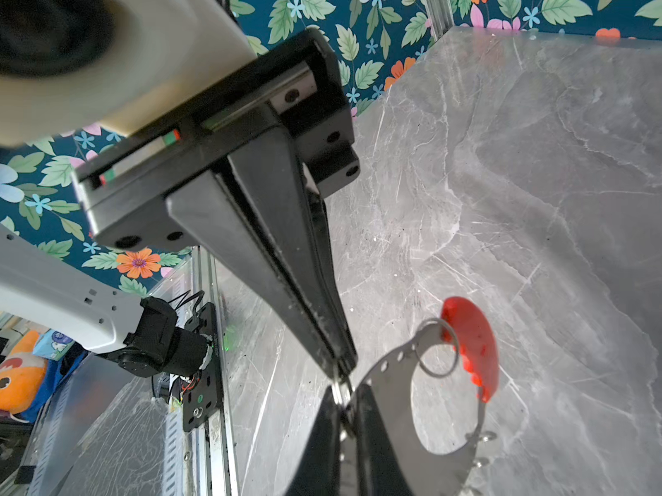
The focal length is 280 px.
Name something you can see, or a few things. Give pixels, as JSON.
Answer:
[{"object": "red segment", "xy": [473, 339]}]

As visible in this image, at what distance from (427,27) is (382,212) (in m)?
0.504

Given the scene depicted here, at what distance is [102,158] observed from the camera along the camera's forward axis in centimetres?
9.9

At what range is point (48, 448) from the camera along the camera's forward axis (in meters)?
0.633

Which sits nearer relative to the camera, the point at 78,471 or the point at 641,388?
the point at 641,388

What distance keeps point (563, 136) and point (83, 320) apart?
611 mm

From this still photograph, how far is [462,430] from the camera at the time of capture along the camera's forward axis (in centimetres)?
24.9

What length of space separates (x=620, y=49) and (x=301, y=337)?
53.6 cm

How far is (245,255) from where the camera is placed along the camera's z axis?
0.093m

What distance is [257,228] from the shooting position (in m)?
0.095

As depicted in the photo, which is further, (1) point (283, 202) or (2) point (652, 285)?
(2) point (652, 285)

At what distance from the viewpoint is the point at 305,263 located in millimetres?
94

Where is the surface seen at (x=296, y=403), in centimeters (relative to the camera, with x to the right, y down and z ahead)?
(-4.2, 18.3, 35.9)

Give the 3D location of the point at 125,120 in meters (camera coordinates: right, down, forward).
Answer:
(-0.064, -0.038, 0.090)

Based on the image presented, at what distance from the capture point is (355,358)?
4.01 inches

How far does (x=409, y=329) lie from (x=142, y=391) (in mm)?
521

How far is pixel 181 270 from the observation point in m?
0.716

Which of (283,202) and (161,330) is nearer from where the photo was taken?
(283,202)
